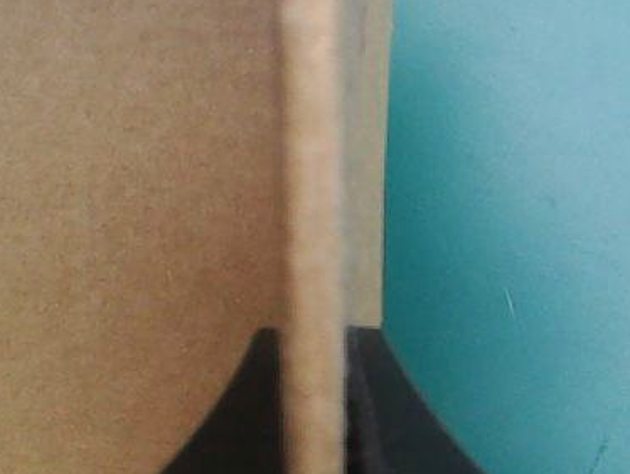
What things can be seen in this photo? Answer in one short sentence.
A brown cardboard item with an upright edge, a teal surface, and dark shapes that look like gripper fingers.

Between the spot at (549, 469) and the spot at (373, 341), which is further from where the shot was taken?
spot at (549, 469)

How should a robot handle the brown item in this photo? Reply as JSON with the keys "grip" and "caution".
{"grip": "pinch the thin upright edge from both sides", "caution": "squeeze gently so the cardboard does not crush or bend"}

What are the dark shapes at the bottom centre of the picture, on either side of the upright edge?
Probably the gripper's fingers

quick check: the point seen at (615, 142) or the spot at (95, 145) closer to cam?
spot at (95, 145)

